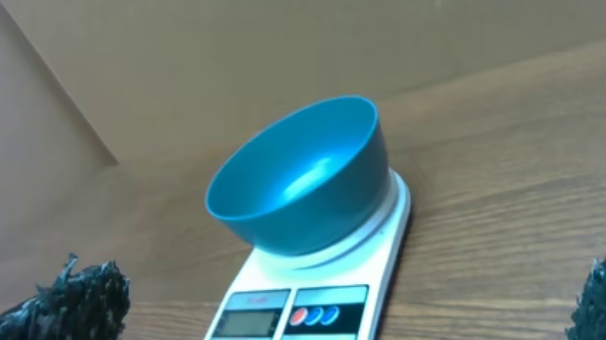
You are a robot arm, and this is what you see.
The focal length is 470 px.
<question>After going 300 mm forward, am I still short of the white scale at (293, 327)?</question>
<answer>Nope.</answer>
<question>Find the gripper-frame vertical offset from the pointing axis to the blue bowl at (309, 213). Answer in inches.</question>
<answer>5.1 in down.</answer>
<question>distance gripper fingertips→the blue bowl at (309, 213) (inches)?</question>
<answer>9.8 in.</answer>
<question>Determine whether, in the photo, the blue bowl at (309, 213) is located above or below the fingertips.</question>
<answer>Above.</answer>
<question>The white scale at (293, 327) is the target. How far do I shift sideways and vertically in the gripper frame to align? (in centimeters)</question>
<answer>4.9 cm to the left, then 21.1 cm down.</answer>
